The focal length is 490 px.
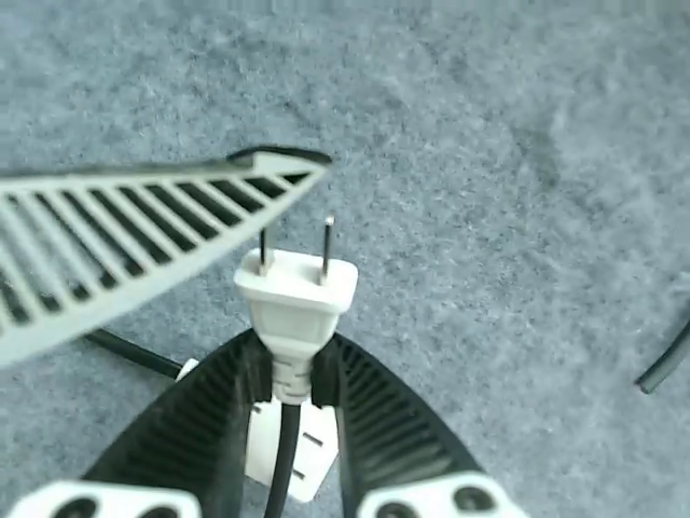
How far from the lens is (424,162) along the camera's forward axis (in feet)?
0.62

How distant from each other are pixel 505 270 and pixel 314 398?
0.10 metres

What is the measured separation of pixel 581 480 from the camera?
0.18 metres

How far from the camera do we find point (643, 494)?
180mm

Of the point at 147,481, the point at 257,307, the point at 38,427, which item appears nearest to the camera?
the point at 147,481

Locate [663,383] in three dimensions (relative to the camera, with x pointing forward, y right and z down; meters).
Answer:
(0.181, 0.120, 0.048)

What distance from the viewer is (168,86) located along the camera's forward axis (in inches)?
7.46

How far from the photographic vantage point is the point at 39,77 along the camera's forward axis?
0.618 feet

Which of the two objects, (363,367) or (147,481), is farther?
(363,367)

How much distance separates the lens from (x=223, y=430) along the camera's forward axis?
9.2 centimetres

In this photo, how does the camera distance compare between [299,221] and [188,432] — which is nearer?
[188,432]

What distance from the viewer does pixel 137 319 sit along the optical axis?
0.18 m

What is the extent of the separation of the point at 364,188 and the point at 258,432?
0.317 ft

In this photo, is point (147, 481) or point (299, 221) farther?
point (299, 221)

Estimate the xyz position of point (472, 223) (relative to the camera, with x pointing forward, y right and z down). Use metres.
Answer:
(0.186, 0.051, -0.012)

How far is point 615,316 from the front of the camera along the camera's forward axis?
181 mm

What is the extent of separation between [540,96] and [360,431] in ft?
0.52

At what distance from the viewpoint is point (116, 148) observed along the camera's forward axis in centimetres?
18.8

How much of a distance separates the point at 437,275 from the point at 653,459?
0.343 ft

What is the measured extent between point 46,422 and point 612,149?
234 millimetres

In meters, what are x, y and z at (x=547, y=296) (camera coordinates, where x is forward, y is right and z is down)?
(0.181, 0.077, 0.015)

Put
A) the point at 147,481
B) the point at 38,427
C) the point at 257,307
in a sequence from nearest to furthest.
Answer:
the point at 147,481, the point at 257,307, the point at 38,427

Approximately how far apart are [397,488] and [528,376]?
118 millimetres
